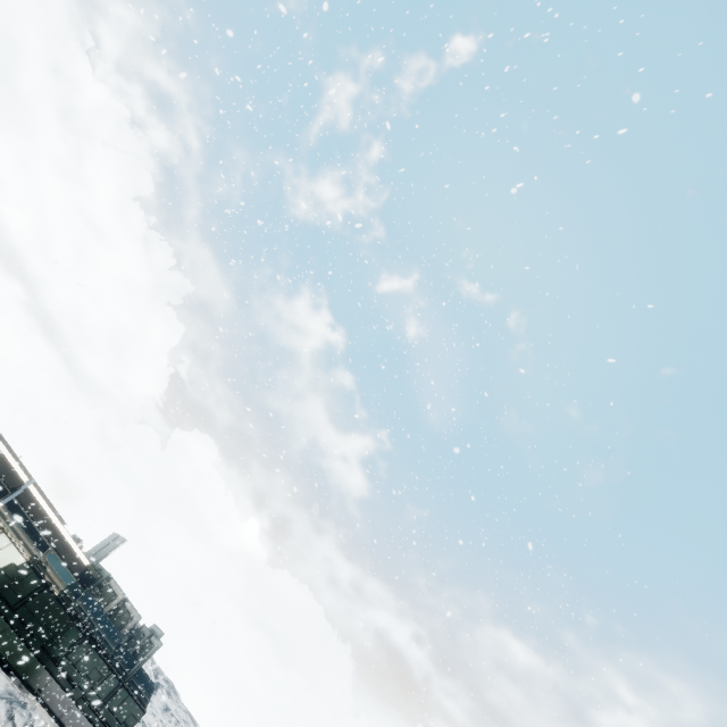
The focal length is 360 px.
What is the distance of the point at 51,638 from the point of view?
18484 millimetres

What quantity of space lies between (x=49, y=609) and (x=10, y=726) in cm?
491

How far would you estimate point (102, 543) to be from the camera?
89.5 feet

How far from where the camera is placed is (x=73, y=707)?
18.6m

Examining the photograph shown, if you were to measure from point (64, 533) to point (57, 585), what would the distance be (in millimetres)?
3435

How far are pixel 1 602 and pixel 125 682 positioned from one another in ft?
26.8

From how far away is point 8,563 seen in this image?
1783 centimetres

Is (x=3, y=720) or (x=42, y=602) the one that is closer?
(x=3, y=720)

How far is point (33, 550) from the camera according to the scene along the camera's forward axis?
62.1ft

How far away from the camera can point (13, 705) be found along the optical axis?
15.4 metres

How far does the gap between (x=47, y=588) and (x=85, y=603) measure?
2.09m

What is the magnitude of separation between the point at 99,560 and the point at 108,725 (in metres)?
9.06

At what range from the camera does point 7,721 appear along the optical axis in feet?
47.4

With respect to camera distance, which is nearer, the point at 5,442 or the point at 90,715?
the point at 90,715

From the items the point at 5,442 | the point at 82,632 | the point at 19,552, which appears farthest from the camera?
the point at 5,442

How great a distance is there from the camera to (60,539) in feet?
69.9

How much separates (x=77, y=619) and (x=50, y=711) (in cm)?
382

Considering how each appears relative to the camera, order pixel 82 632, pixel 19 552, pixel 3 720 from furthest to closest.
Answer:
pixel 82 632, pixel 19 552, pixel 3 720

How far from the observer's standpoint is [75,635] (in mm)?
19125

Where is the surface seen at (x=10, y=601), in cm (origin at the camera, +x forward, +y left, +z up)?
(1769, 1716, -1158)

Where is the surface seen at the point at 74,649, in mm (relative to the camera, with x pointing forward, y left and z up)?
(19016, 15123, -14945)

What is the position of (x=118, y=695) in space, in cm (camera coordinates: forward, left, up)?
(1997, 1345, -1825)

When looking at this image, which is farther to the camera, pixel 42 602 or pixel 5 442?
pixel 5 442
